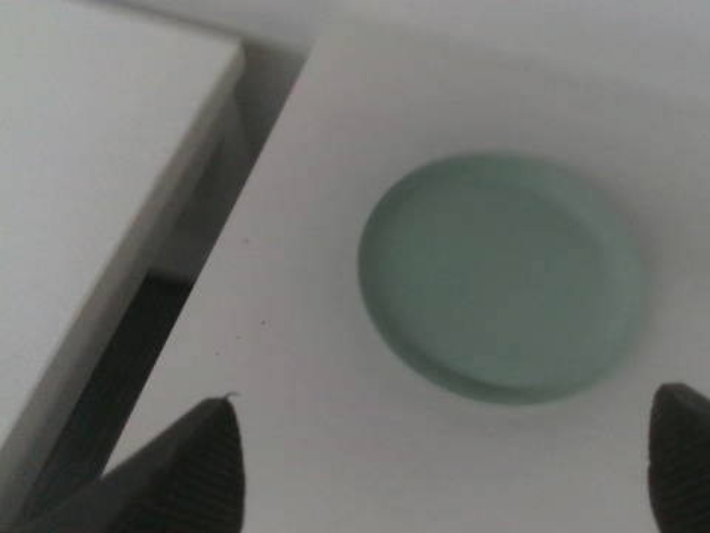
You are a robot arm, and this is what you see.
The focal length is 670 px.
Tell me if the green bowl is wider than 8.9 centimeters.
Yes
